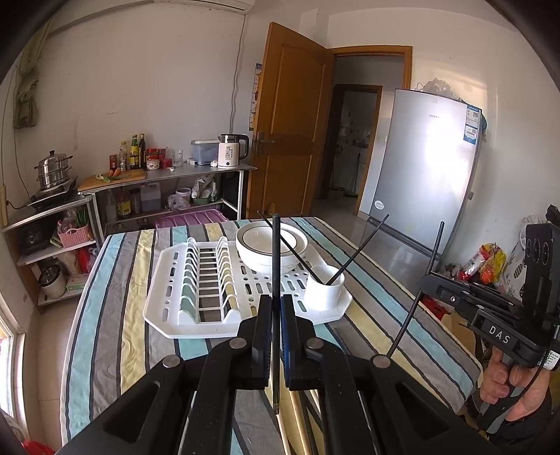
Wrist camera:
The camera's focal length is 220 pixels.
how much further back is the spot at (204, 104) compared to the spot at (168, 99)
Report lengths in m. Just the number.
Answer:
0.20
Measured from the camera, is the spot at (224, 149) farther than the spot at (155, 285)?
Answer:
yes
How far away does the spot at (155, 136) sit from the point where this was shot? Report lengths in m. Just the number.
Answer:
1.27
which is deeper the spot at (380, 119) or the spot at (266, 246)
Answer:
spot at (380, 119)
